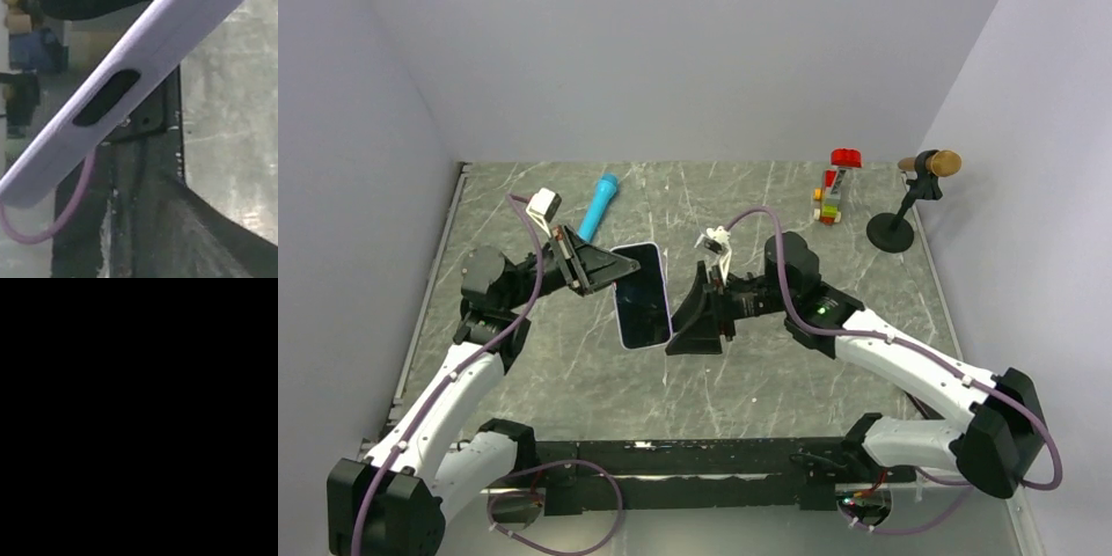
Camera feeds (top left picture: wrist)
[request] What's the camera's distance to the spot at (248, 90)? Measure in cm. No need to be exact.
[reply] 45
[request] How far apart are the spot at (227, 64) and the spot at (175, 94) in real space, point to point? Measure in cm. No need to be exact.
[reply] 5
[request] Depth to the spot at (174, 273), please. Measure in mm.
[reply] 114
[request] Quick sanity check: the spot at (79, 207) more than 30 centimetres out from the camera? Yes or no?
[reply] yes
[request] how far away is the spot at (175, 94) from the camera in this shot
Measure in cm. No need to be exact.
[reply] 49
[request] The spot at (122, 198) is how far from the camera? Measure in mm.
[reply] 465
